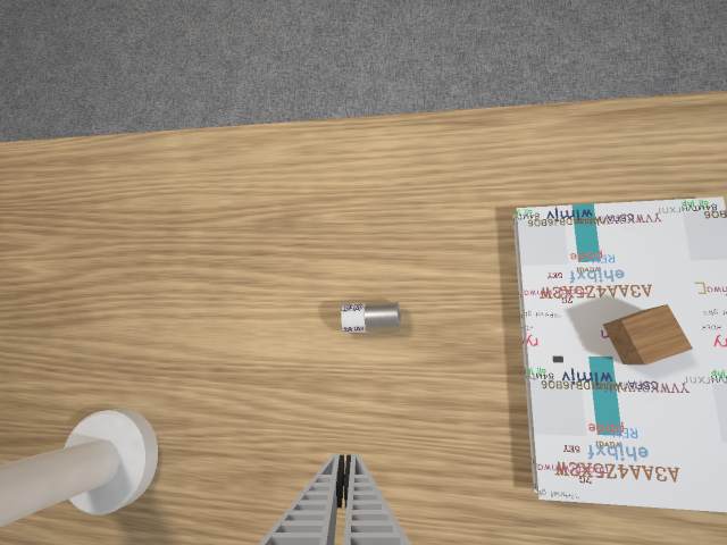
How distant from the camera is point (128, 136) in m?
0.46

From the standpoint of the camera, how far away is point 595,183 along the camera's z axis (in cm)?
35.4

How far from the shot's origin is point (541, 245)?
0.33m

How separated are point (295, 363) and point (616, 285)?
0.28m

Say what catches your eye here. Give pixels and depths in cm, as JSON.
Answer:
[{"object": "cube", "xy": [648, 336], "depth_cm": 27.6}, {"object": "battery", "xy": [370, 317], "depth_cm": 33.9}, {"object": "book", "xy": [581, 372], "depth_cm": 30.8}]

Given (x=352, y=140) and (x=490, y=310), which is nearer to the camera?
(x=490, y=310)

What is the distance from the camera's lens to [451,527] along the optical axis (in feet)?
1.04

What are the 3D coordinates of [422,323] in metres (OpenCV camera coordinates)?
(0.053, 0.046, 0.355)

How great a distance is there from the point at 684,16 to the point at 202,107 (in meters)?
1.39

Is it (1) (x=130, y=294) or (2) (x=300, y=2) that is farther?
(2) (x=300, y=2)

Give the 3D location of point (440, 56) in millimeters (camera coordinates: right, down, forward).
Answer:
(223, -629, 1137)

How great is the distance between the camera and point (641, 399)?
29.7cm

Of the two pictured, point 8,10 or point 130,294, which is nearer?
point 130,294

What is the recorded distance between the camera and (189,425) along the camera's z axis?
374 mm

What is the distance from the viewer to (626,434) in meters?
0.29

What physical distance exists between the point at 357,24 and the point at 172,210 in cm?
106.9

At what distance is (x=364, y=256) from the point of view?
379 mm

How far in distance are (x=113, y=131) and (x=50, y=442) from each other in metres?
1.22
